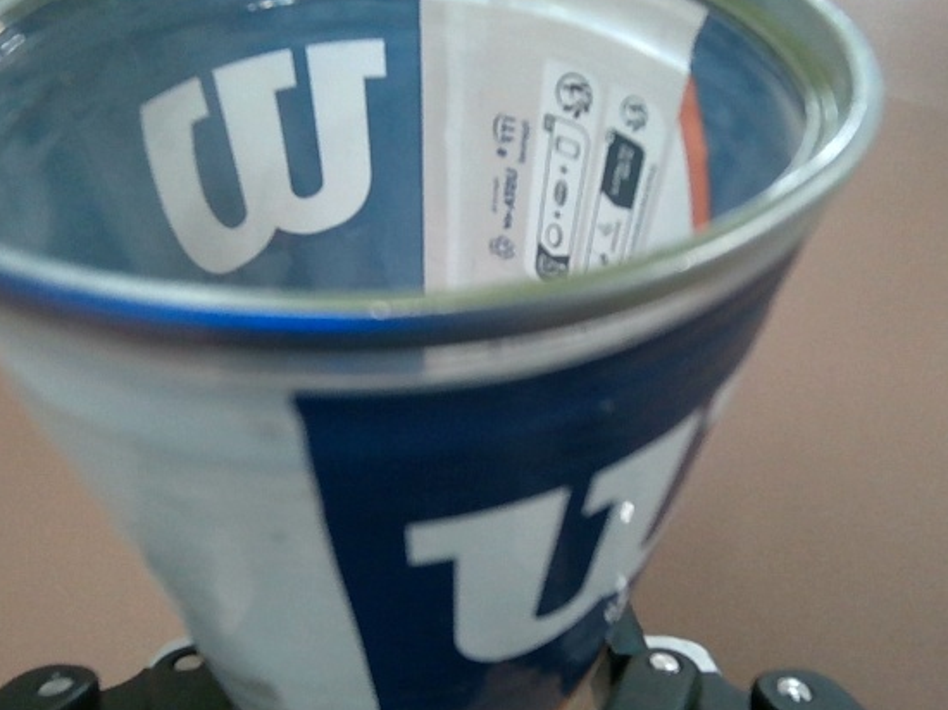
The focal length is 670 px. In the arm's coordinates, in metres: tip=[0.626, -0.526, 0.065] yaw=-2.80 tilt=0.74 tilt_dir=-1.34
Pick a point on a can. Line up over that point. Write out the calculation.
Can: pixel (445, 464)
Where the gripper would land: (444, 620)
Offset right in the image ≈ -0.003 m
Offset up in the image ≈ -0.014 m (measured in the arm's xy plane; from this camera angle, the point appears above the landing spot)
Image right, in the arm's axes = (cos(yaw), sin(yaw)) = (cos(-2.80), sin(-2.80)) = (-0.942, -0.335)
Image up, in the arm's axes = (-sin(yaw), cos(yaw)) = (0.335, -0.942)
Move = offset right × image right + offset up × image up = -0.003 × (-0.942, -0.335) + (-0.014) × (0.335, -0.942) = (-0.002, 0.014) m
New position = tip + move = (0.626, -0.526) + (-0.002, 0.014) = (0.624, -0.512) m
Length of the move = √((-0.002)² + 0.014²) = 0.014 m
Lined up to begin with (within 0.02 m)? 0.014 < 0.02, so yes
